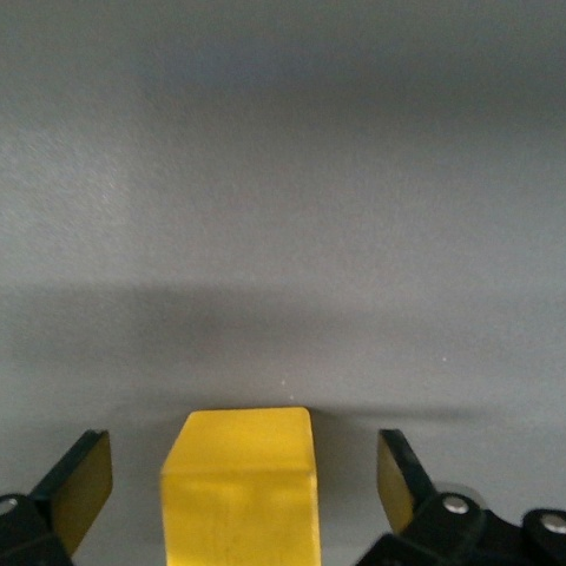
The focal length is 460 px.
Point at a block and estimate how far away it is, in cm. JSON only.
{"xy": [239, 484], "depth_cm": 13.5}
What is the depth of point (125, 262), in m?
0.184
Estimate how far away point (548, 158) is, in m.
0.176
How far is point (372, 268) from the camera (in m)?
0.181
